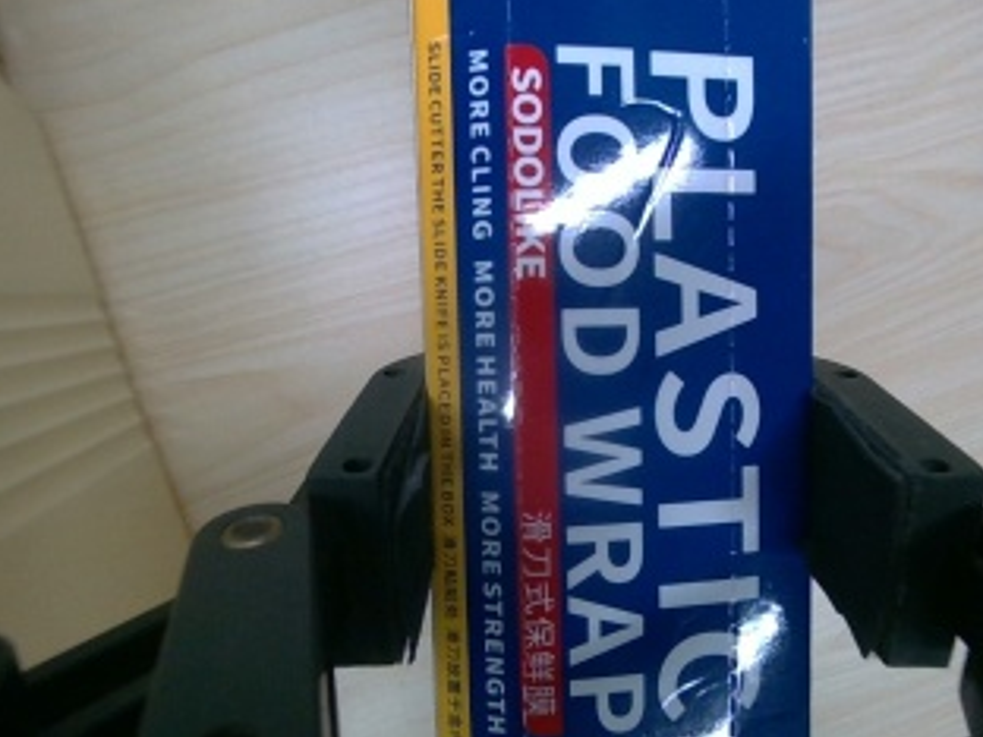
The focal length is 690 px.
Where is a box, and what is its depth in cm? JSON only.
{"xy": [612, 99], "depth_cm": 8.5}
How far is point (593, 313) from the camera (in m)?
0.086
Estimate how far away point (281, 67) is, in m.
0.229
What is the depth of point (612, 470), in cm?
8.7
